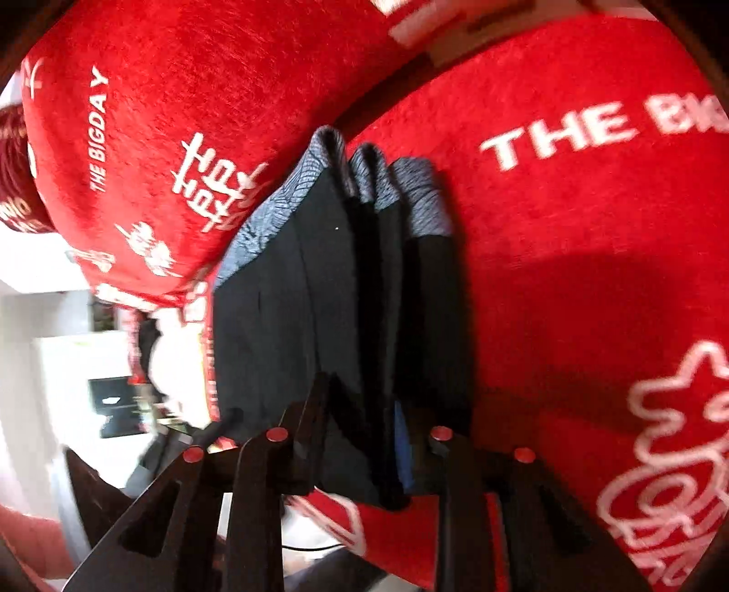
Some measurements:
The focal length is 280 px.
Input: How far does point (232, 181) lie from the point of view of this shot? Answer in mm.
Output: ~304 mm
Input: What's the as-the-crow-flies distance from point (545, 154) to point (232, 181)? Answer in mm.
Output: ~337 mm
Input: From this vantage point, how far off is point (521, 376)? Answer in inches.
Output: ~4.3 in
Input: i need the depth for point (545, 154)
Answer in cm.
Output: ~9.9 cm
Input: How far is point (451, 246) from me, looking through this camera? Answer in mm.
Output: ~121 mm
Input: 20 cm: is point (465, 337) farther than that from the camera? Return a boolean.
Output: false
